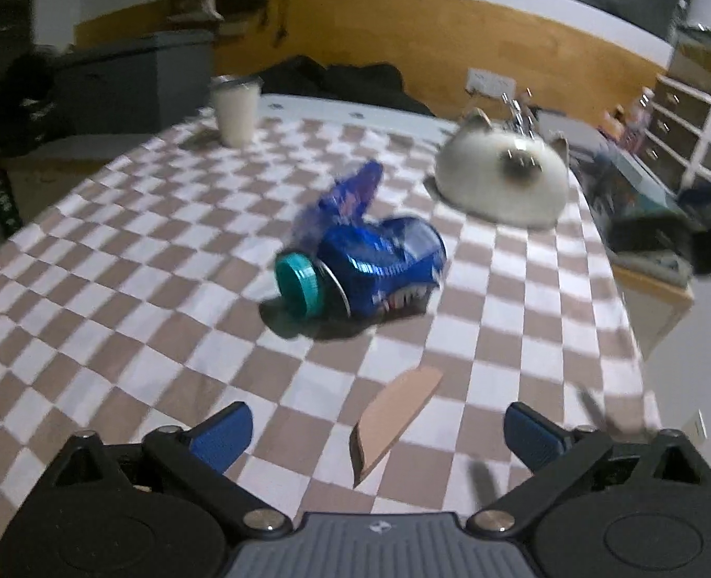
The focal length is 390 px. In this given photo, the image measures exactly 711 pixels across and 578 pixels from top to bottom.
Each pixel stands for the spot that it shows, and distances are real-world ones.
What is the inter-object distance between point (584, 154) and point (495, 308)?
888 mm

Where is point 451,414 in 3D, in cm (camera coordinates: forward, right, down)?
(24.3, 6.3, 8.3)

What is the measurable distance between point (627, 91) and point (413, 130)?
3.309 feet

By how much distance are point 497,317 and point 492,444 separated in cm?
12.6

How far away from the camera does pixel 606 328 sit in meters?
0.32

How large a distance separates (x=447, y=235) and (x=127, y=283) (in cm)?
32.5

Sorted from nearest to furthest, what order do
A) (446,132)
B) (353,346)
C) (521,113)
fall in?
1. (353,346)
2. (521,113)
3. (446,132)

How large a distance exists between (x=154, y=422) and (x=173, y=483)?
17.7 centimetres

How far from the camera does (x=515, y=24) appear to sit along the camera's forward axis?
1032mm

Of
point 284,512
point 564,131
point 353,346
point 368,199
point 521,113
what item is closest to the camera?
point 284,512

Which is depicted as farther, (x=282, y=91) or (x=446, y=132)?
(x=282, y=91)

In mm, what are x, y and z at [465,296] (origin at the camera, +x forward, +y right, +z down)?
(337, 98, 6)

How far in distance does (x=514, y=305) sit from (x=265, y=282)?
22.1 cm

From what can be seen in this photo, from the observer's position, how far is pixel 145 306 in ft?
0.97

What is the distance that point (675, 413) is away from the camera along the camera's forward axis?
0.77 meters

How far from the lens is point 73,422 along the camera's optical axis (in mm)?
205

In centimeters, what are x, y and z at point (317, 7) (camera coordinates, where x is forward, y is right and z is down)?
(117.0, -15.8, -105.3)

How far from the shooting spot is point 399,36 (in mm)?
1179

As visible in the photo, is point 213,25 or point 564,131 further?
point 213,25

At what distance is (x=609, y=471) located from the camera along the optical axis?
72 millimetres

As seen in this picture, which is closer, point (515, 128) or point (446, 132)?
point (515, 128)

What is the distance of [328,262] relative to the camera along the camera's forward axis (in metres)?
0.28

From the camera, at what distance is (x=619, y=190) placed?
0.86 meters
